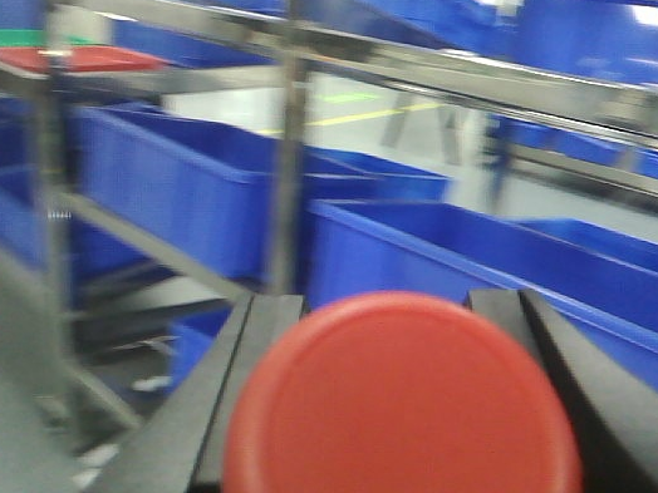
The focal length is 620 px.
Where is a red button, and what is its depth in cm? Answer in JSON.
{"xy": [399, 404], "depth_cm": 7.1}
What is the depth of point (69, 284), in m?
1.358
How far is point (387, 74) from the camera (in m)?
0.739
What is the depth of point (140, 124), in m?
1.283
